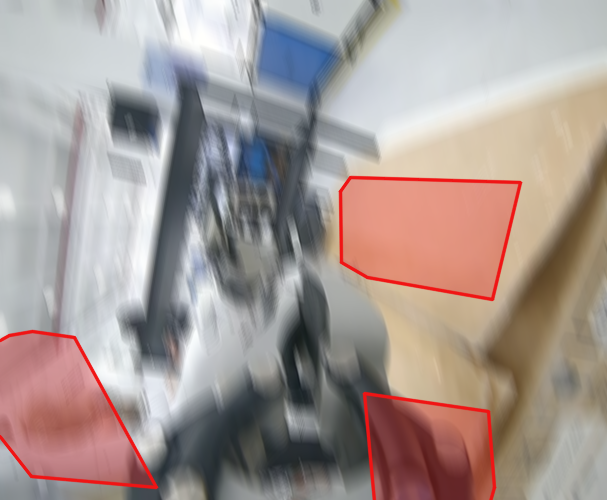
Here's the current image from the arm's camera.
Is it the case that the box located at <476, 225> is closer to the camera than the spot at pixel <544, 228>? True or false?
false
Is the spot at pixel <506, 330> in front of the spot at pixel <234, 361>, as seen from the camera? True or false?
false
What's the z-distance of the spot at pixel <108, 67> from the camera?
114.5 in
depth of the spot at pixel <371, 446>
2.6 in
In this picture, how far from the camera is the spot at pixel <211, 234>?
12.8 in
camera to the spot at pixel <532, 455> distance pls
4.8 in
